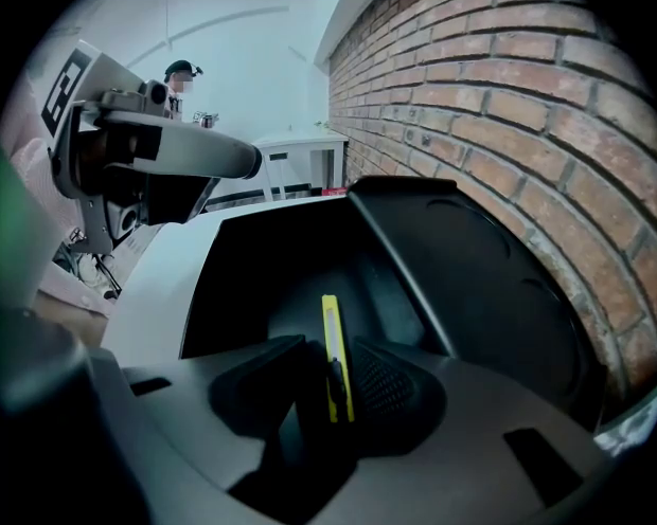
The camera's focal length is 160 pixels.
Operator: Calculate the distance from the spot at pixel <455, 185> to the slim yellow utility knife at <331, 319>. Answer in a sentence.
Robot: In the real scene, the spot at pixel <455, 185> and the slim yellow utility knife at <331, 319> are separated by 20.0 centimeters, point to point.
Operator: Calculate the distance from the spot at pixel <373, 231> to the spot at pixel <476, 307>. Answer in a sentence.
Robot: In the real scene, the spot at pixel <373, 231> and the spot at pixel <476, 307> are separated by 7.5 centimeters, point to point.
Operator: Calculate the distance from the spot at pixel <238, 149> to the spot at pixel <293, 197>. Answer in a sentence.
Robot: In the real scene, the spot at pixel <238, 149> and the spot at pixel <293, 197> are separated by 189.1 centimeters, point to point.
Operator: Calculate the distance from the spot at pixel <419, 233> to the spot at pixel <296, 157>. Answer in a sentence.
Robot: In the real scene, the spot at pixel <419, 233> and the spot at pixel <296, 157> are separated by 189.6 centimeters, point to point.
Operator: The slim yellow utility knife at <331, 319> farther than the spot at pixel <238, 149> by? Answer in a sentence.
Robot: Relative to the spot at pixel <238, 149>, the slim yellow utility knife at <331, 319> is further back by 4.7 centimeters.
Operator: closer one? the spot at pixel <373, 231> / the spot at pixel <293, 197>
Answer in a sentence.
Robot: For the spot at pixel <373, 231> versus the spot at pixel <293, 197>, closer to the camera is the spot at pixel <373, 231>.
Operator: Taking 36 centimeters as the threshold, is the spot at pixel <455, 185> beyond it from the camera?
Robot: No.
